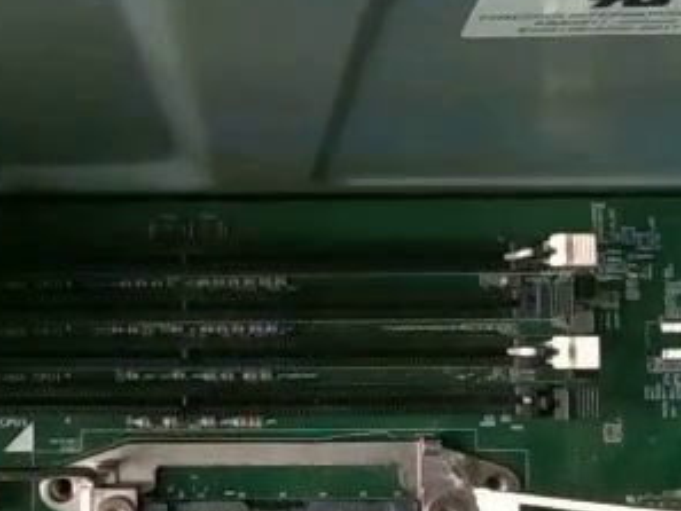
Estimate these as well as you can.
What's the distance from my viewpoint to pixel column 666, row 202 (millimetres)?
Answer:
211
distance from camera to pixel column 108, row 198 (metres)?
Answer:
0.198
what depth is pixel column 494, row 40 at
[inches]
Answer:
4.3
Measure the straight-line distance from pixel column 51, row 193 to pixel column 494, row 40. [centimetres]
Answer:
12.3
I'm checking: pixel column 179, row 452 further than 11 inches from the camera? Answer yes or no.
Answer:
no
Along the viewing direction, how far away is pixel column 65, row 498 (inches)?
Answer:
7.5
